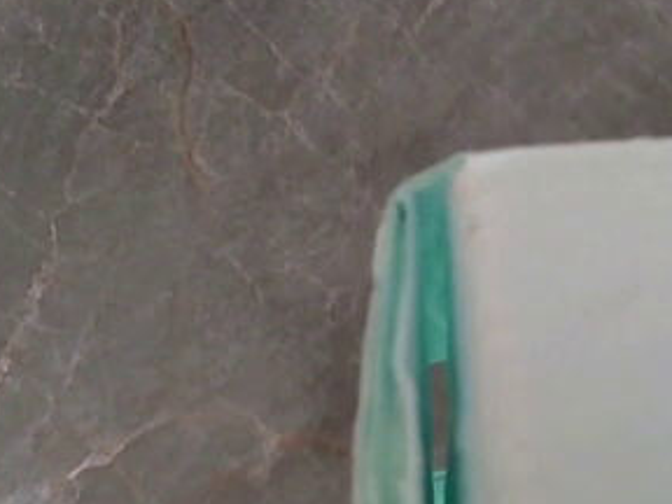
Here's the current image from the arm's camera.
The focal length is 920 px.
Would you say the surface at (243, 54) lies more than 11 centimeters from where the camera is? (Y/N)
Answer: Y
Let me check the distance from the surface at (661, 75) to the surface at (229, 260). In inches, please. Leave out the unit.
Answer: 3.4
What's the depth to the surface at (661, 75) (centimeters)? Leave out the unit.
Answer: 16.6
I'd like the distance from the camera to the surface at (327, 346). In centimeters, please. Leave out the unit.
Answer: 17.7
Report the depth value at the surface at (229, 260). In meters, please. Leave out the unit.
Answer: 0.178
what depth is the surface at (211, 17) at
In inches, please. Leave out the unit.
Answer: 6.9
